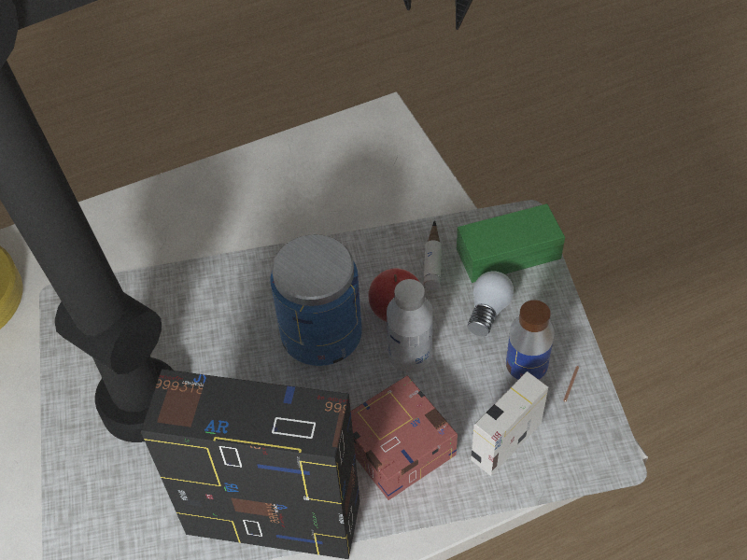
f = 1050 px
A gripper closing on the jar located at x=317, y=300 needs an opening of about 8.5 cm.
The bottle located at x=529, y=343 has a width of 4.2 cm.
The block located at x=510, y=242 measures 6.5 cm across.
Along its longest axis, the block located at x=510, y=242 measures 11.7 cm.
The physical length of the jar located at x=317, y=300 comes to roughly 14.4 cm.
